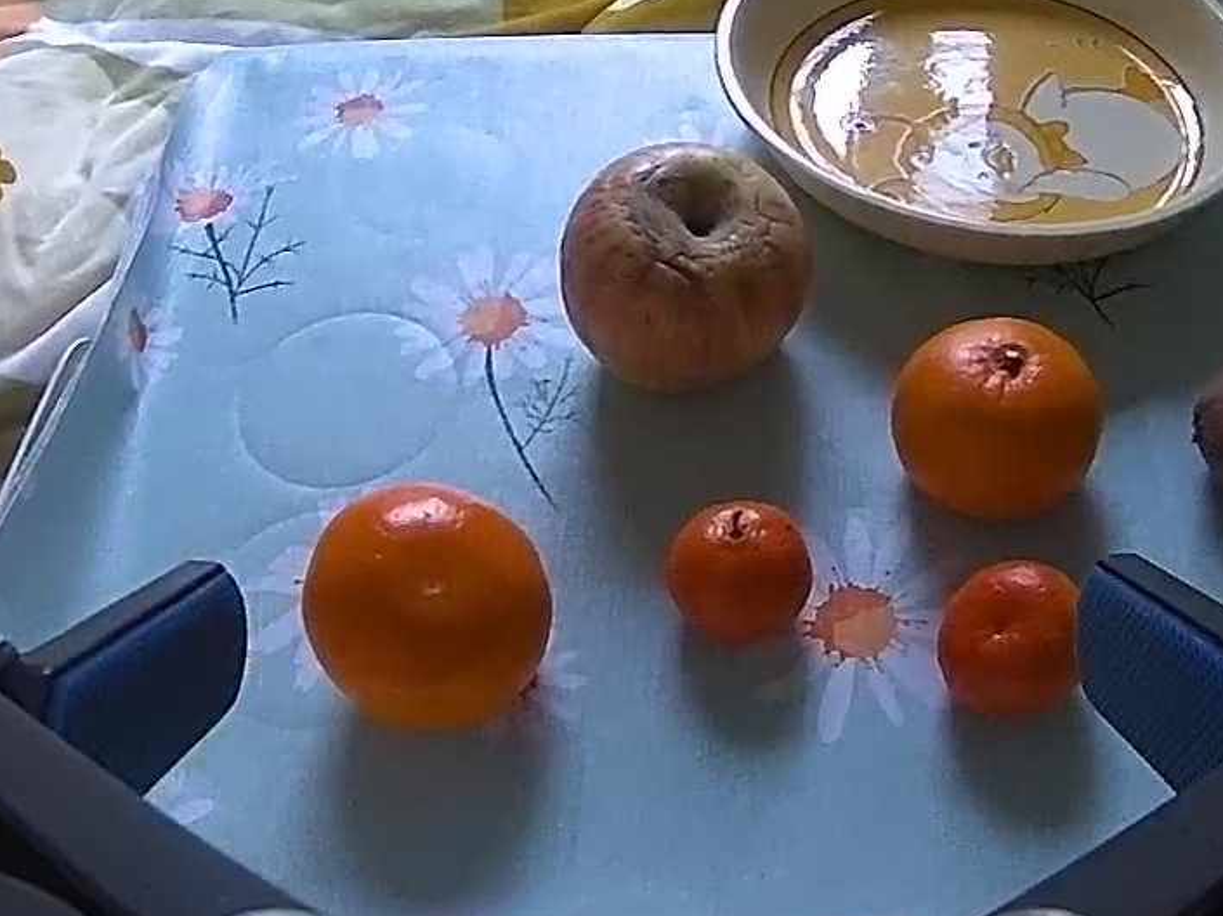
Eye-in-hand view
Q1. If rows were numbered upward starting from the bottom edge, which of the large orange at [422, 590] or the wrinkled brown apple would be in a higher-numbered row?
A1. the wrinkled brown apple

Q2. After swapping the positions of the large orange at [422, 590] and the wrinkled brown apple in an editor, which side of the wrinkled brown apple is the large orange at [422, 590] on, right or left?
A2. right

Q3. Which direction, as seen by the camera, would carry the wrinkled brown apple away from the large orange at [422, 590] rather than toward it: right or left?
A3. right

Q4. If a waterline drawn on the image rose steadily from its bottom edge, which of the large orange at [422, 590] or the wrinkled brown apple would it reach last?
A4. the wrinkled brown apple

